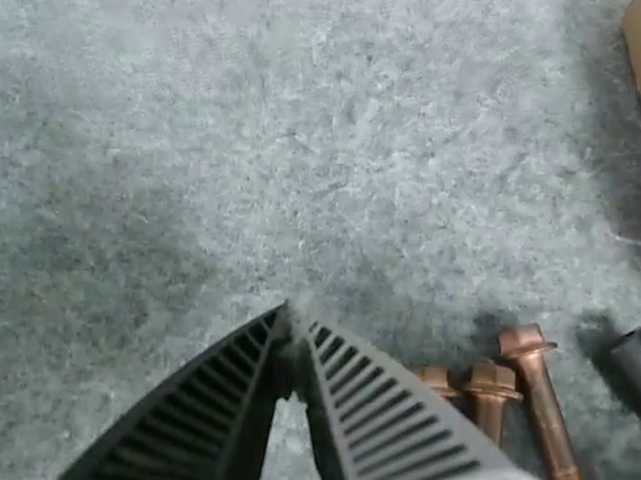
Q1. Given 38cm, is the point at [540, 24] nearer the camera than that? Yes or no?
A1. yes

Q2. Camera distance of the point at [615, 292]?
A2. 21.7cm

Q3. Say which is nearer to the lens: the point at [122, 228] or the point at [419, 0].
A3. the point at [122, 228]

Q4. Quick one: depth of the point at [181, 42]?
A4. 24.6cm

